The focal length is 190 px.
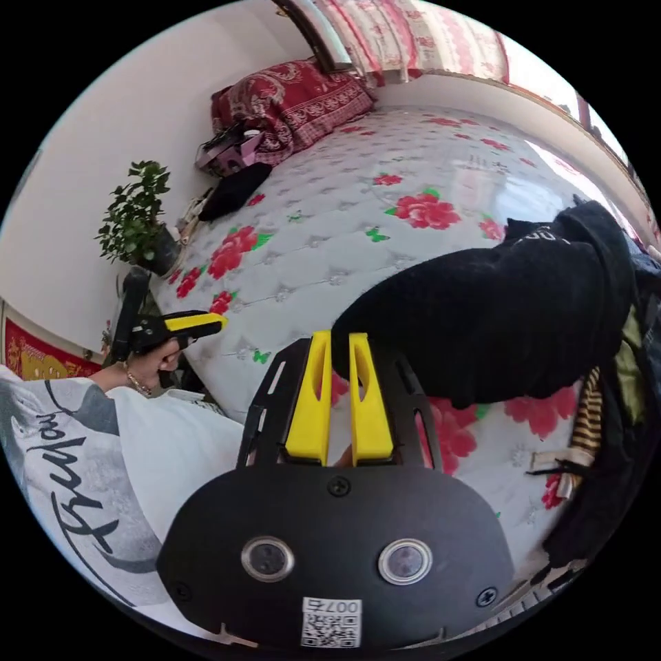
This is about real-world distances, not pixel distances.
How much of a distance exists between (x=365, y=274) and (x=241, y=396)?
318mm

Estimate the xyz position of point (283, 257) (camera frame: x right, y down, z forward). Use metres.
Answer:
(-0.113, -0.188, 0.415)

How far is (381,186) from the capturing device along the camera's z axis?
415mm

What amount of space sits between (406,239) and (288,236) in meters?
0.28

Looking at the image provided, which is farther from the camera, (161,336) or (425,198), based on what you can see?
(425,198)

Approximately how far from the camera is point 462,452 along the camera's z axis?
196mm

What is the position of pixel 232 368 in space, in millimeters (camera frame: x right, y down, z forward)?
(-200, 57, 355)

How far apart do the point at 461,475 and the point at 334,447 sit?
0.600ft

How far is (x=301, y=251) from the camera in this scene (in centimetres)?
40.3

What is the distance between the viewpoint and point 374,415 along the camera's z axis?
70 millimetres

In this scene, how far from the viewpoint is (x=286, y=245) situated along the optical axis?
42.8 cm

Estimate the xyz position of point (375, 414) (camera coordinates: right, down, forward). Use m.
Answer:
(0.017, 0.029, 0.070)

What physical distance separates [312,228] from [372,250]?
172mm

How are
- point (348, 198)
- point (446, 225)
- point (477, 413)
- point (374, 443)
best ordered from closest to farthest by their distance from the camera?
point (374, 443)
point (477, 413)
point (446, 225)
point (348, 198)

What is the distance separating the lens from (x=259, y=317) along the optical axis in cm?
37.5

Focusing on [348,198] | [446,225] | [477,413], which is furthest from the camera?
[348,198]

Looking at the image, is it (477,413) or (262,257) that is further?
(262,257)

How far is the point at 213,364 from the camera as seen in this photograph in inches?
14.83

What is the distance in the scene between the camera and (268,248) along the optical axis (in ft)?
1.47

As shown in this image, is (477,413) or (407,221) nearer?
(477,413)

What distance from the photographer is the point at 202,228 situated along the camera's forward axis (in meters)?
0.69

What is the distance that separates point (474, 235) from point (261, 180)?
0.83 meters

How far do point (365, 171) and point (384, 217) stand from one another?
275 millimetres
